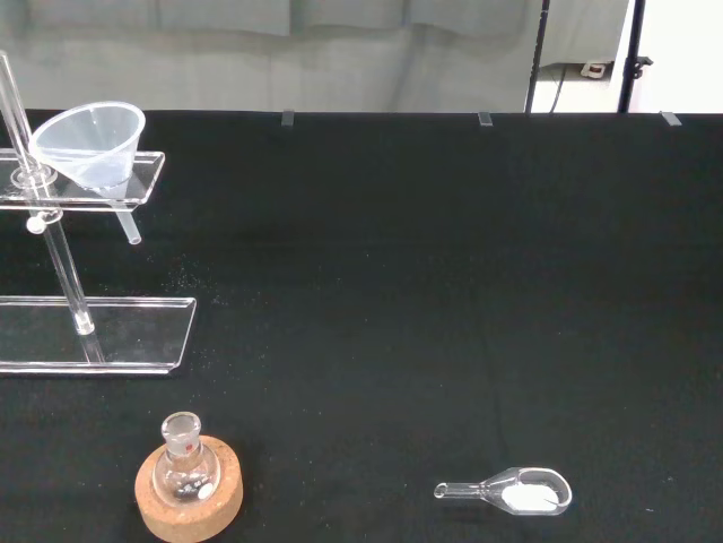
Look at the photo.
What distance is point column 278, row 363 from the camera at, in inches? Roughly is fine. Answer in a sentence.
The camera is separated from point column 278, row 363 by 26 inches.
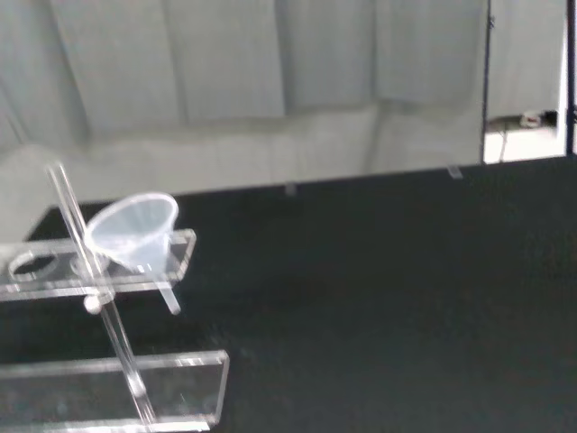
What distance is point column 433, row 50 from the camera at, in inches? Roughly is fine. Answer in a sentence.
The camera is separated from point column 433, row 50 by 48 inches.
